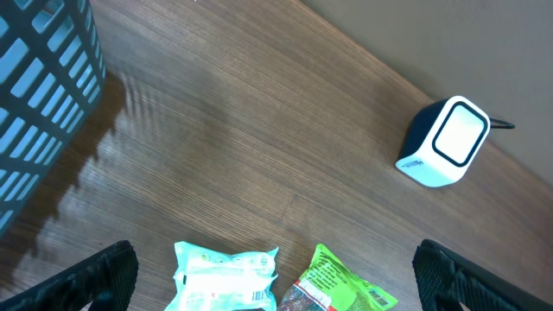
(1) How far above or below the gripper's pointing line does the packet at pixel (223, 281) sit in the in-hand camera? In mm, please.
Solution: 190 down
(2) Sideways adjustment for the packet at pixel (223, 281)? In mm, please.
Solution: 60 left
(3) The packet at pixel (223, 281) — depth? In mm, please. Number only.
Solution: 312
